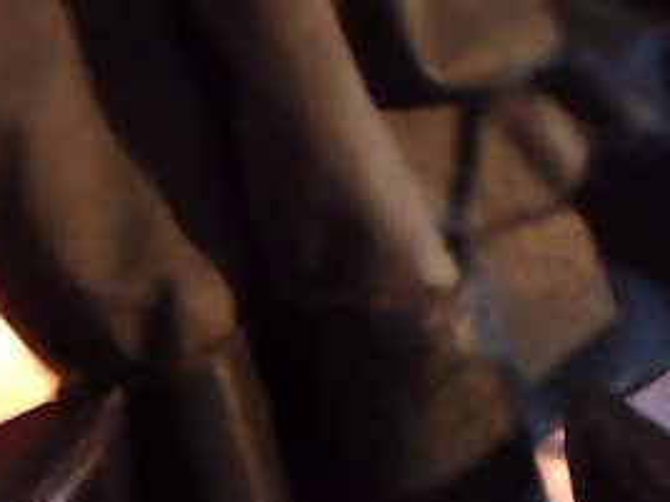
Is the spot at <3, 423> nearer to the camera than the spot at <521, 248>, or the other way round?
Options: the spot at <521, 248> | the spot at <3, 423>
the spot at <3, 423>
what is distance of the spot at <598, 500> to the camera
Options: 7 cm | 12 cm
12 cm
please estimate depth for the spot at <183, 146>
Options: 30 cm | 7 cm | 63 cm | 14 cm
14 cm
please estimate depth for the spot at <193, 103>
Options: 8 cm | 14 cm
14 cm
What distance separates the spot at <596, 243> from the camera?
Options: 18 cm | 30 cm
18 cm
